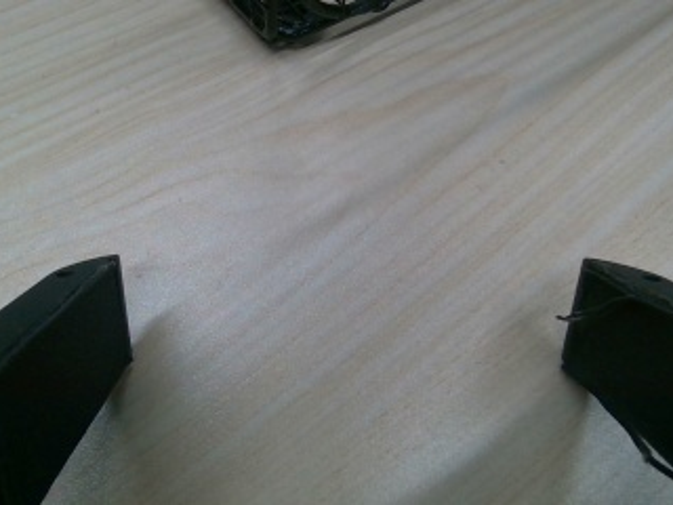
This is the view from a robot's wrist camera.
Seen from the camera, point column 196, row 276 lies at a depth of 10.5 centimeters.
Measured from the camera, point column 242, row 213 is 11.3 centimeters away.
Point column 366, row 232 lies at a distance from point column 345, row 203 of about 1.0 centimeters.
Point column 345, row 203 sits 11.6 centimeters from the camera.
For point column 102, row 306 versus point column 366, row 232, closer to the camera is point column 102, row 306.
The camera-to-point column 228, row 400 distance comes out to 9.3 centimeters.
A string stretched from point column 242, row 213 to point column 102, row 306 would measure 4.6 centimeters.
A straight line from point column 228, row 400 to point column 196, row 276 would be 3.0 centimeters long.
